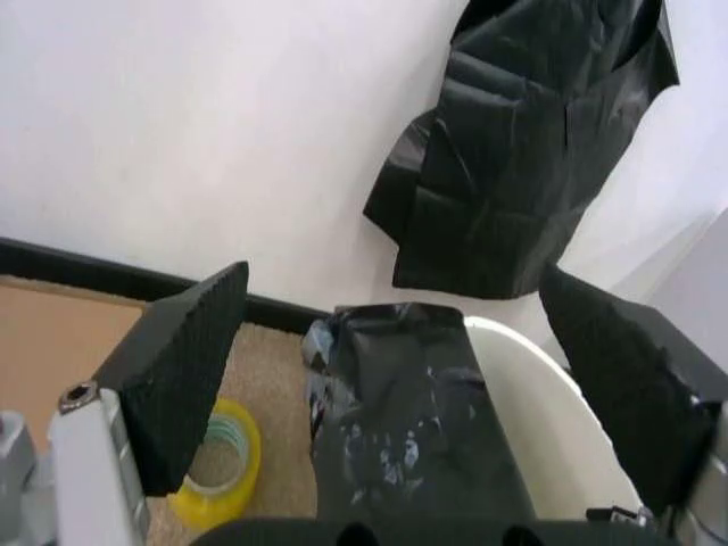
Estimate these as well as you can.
distance camera to the garbage bag at (410, 432):
35.1cm
camera depth of the surface at (245, 466):
50.8cm
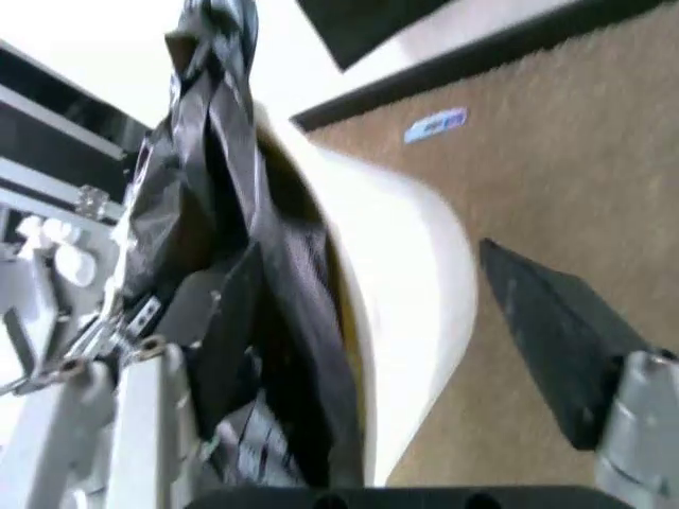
distance camera to the surface at (484, 337):
46.5cm
camera depth of the surface at (615, 127):
41.6cm
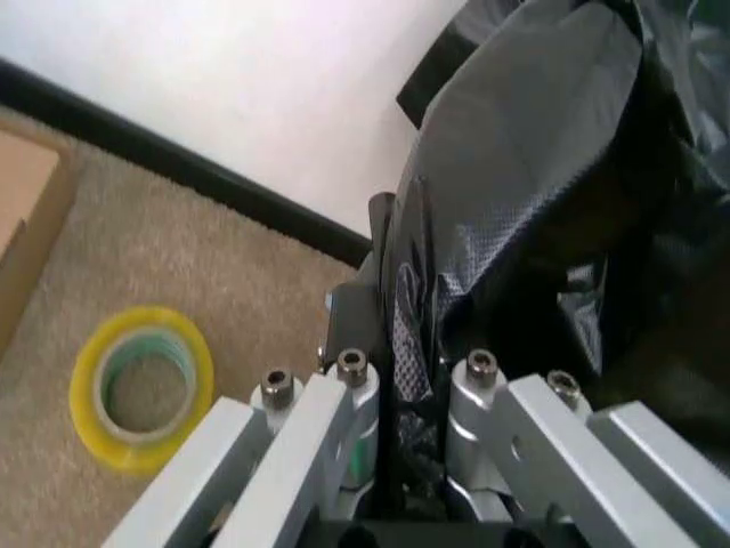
distance camera to the yellow tape roll at (139, 387):
39.6cm
camera depth of the surface at (82, 485):
34.5cm
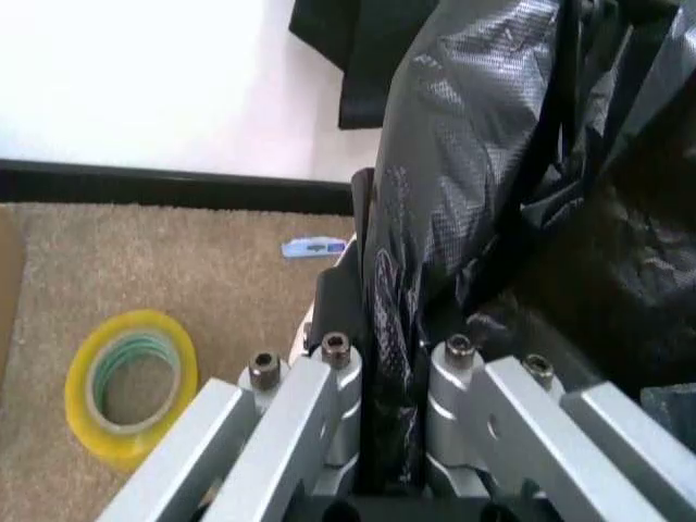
distance camera to the garbage bag at (435, 216):
10.1cm
camera depth of the surface at (423, 281):
10.0cm
